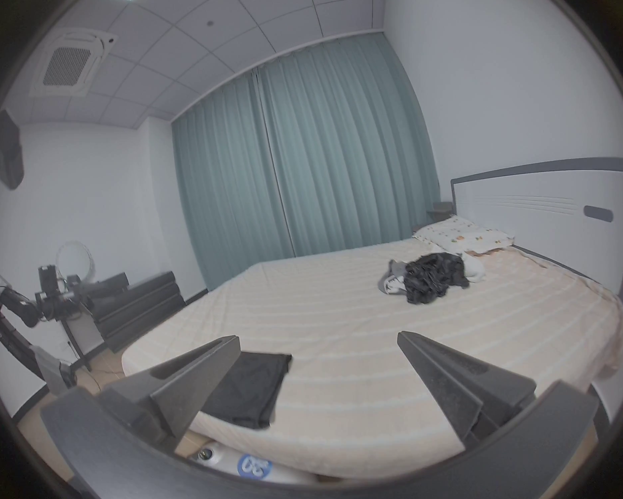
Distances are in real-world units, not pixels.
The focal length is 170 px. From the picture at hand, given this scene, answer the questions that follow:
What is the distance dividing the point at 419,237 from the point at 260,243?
1717mm

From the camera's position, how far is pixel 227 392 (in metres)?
0.329

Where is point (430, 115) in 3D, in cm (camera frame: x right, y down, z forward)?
(112.2, -126.7, 117.7)

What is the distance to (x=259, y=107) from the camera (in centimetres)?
166.0

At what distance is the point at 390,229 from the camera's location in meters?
1.710

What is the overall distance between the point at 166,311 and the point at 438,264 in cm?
273.9

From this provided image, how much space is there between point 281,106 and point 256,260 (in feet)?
6.105

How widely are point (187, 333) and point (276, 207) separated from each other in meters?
1.556

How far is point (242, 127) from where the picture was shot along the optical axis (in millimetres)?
1762

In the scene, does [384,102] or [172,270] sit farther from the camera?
[172,270]

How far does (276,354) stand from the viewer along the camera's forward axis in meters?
0.455

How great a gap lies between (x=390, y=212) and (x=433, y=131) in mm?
932

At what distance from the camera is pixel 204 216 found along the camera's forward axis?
2185 mm

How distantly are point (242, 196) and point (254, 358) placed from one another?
1938 mm

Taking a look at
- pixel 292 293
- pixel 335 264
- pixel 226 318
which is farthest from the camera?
pixel 335 264

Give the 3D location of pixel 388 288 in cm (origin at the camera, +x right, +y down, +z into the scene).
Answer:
(31.5, 15.9, 65.8)

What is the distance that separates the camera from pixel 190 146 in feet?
6.485

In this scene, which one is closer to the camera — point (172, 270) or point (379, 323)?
point (379, 323)

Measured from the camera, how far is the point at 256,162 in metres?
1.841

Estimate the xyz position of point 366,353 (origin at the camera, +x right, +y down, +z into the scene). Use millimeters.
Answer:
(147, 274, 405)

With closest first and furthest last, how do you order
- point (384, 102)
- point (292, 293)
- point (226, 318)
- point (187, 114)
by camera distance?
point (226, 318) < point (292, 293) < point (384, 102) < point (187, 114)

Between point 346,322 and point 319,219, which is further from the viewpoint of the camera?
point 319,219

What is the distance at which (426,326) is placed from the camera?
1.394 feet
